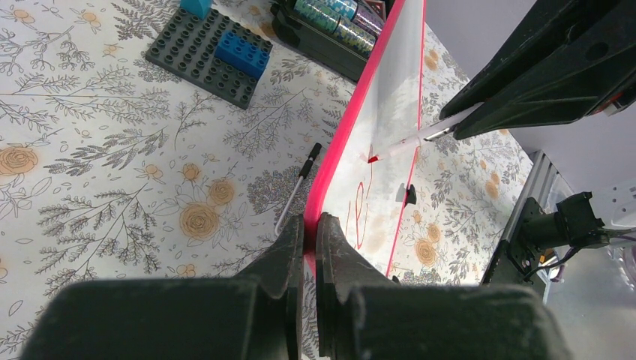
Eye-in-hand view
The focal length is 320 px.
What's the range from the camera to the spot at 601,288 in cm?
71.4 cm

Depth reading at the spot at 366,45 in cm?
50.9 cm

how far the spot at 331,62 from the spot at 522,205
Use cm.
50.1 cm

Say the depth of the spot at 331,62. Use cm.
51.8 cm

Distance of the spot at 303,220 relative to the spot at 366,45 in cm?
45.1 cm

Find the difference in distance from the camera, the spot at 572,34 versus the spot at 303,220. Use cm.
3.7 cm

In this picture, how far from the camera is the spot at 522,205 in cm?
67.5 cm

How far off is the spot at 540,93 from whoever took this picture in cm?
17.8 cm

